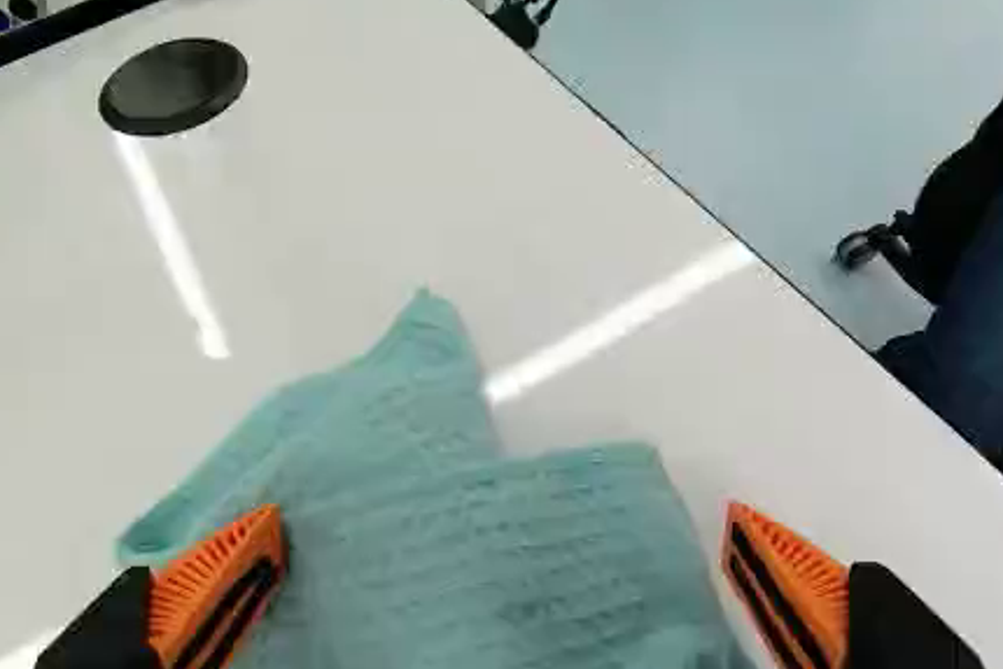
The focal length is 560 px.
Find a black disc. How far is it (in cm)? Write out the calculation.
Position in the image: (173, 87)
Edge pixels: (107, 120), (241, 53)
Apparent size = sqrt((241 - 107)^2 + (120 - 53)^2) = 150 px
Physical size: about 8.9 cm
Distance = focal length * physical size / apparent size = 560 * 8.9 / 150 = 33.2 cm
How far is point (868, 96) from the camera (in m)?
1.412
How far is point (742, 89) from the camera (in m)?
1.440
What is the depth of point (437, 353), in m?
0.227
